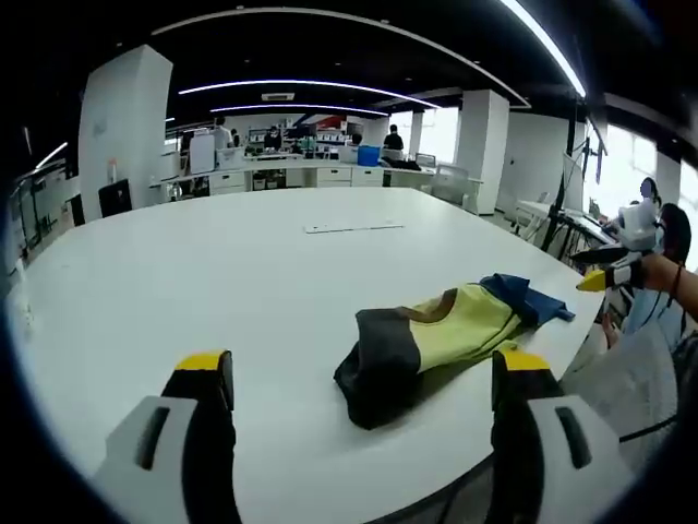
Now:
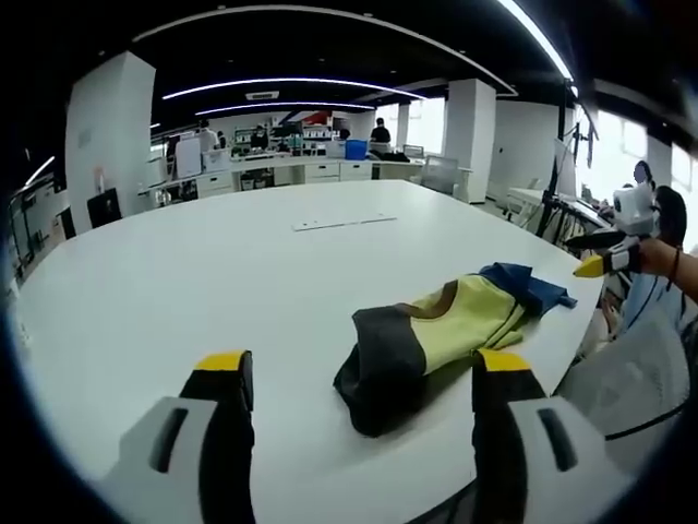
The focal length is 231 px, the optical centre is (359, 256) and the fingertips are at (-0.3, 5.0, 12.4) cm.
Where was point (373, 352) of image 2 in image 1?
[373, 350]
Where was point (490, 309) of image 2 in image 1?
[486, 317]
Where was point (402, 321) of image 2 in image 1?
[402, 323]
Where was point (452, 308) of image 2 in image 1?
[450, 314]
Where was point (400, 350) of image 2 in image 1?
[398, 350]
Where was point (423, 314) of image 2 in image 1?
[422, 318]
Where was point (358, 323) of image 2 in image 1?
[360, 322]
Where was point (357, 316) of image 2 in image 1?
[359, 315]
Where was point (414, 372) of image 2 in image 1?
[409, 371]
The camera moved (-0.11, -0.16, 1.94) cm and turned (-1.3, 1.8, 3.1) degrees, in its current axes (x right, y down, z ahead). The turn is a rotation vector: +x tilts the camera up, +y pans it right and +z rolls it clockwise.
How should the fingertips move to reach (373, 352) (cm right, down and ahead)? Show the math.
In image 1: (373, 350)
Lens distortion: small
With the camera's turn undone = (373, 350) rotated by (1.3, -1.8, -3.1) degrees = (371, 343)
Parallax in y = 343 − 352 = -9 px, too small to triangulate
Estimated depth ≈ 16.2 cm
Right of the camera ≈ 1.1 cm
Down from the camera ≈ 7.1 cm
Offset = (right, down, depth) − fingertips = (1.1, 7.1, 16.2) − (-0.3, 5.0, 12.4) = (1.4, 2.1, 3.8) cm
Between the fingers? no
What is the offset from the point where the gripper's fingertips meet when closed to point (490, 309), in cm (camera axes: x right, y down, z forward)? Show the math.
In image 1: (486, 317)
Lens distortion: too large to triangulate
Estimated depth ≈ 26.8 cm
Right of the camera ≈ 17.6 cm
Down from the camera ≈ 7.1 cm
Offset = (right, down, depth) − fingertips = (17.6, 7.1, 26.8) − (-0.3, 5.0, 12.4) = (17.9, 2.1, 14.4) cm
Between the fingers? no
